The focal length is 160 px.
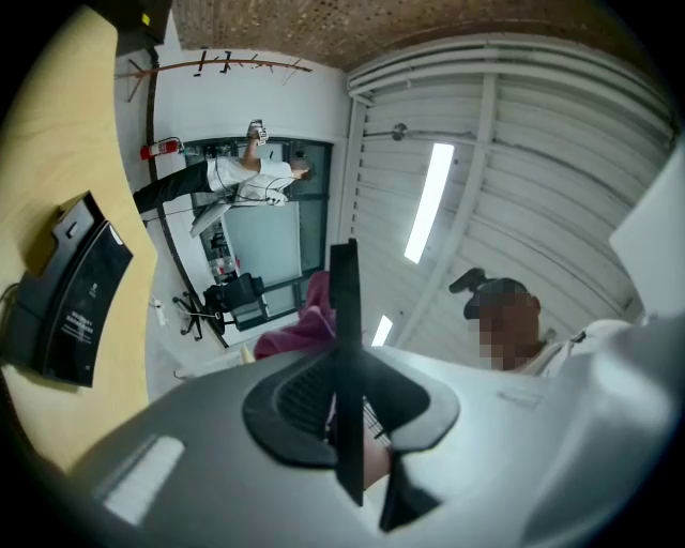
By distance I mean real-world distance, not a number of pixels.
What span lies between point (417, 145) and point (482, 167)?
0.864 meters

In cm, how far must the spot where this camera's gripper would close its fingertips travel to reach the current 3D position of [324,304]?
5.9

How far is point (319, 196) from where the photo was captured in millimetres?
2703

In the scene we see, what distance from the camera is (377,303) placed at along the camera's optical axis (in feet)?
9.342

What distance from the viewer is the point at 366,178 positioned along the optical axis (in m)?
2.316

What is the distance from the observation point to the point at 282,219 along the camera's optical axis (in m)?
2.544

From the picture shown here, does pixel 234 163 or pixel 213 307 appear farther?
pixel 213 307

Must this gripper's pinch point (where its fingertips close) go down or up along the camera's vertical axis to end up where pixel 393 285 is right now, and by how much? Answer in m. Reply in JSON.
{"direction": "down", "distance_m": 0.201}

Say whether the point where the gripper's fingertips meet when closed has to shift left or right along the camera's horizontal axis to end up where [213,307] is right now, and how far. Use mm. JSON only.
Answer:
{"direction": "left", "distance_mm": 1621}

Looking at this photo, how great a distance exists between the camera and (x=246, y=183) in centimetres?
105.5

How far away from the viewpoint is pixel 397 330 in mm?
2564

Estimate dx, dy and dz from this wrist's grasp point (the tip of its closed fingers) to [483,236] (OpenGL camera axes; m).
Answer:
(1.323, 0.369, -1.143)

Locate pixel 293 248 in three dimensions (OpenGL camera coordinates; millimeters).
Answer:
(-956, 380, -2961)

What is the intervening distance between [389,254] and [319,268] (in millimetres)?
1751

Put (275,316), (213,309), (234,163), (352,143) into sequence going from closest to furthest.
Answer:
(234,163), (213,309), (352,143), (275,316)

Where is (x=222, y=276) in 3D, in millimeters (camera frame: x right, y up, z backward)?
(-1951, -125, -2218)

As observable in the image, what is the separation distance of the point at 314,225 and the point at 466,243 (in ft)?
8.080

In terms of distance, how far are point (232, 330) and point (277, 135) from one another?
11.207ft

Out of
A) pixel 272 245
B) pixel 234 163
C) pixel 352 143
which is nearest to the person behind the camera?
pixel 234 163

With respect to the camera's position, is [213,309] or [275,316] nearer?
[213,309]

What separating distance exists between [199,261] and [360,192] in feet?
8.897

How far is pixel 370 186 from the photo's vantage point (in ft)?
7.550

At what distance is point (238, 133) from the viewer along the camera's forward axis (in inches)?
54.06

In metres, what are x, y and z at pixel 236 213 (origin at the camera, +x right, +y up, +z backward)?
(-1.591, 0.815, -2.045)

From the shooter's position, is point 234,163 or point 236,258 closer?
point 234,163

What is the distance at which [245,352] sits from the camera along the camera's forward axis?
3.909ft

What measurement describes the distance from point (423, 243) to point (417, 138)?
127.5 centimetres
